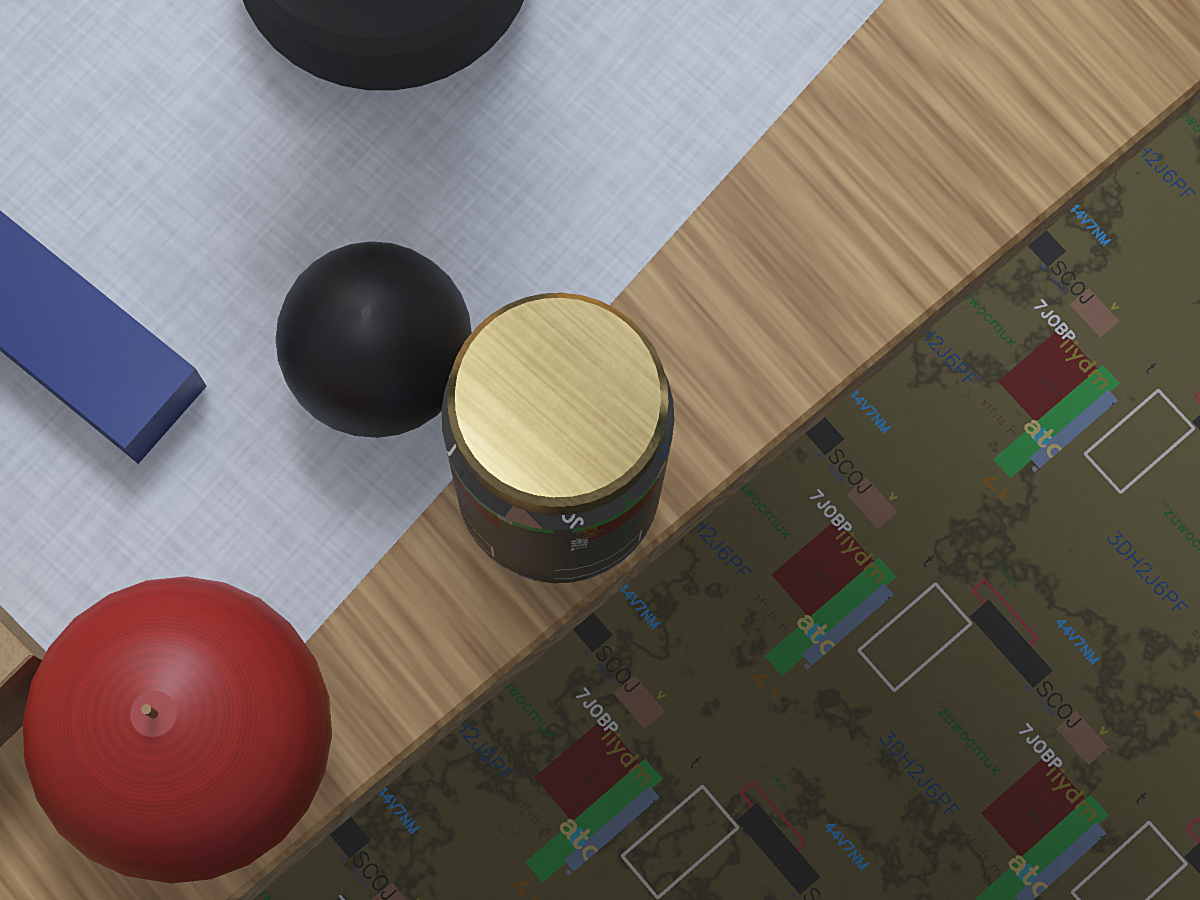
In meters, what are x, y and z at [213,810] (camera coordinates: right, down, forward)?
(-0.100, 0.093, 0.567)

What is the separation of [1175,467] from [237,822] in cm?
109.2

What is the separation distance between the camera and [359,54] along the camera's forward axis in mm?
653

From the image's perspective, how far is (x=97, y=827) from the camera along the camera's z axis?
1.867 ft

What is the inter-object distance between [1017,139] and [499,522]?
22.3 cm

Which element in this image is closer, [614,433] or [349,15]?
[614,433]

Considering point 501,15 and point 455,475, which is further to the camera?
point 501,15

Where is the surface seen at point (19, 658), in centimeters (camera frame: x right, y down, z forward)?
(-15.7, 5.6, 59.3)

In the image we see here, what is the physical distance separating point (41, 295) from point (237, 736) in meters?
0.159

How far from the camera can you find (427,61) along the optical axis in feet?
2.179

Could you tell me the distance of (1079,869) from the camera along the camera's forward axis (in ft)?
4.843

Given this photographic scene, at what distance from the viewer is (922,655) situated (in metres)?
1.507

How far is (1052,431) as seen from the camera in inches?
60.81

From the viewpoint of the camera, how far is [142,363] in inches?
25.25

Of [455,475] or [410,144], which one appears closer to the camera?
[455,475]

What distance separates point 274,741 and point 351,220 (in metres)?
0.178

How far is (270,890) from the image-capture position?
1.464m

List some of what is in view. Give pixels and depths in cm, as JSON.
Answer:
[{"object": "ball", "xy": [371, 338], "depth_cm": 60.8}]
